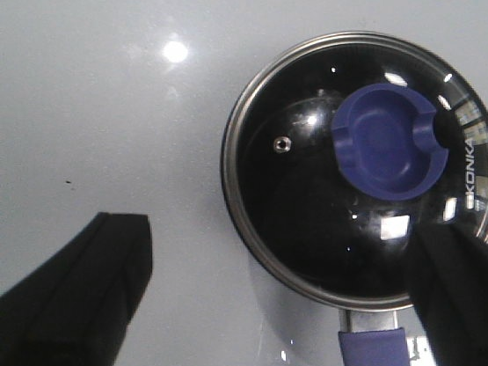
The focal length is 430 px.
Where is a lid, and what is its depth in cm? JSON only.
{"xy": [362, 164], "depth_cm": 21.7}
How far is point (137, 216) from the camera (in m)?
0.104
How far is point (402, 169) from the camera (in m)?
0.219
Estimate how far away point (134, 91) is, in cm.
35.7
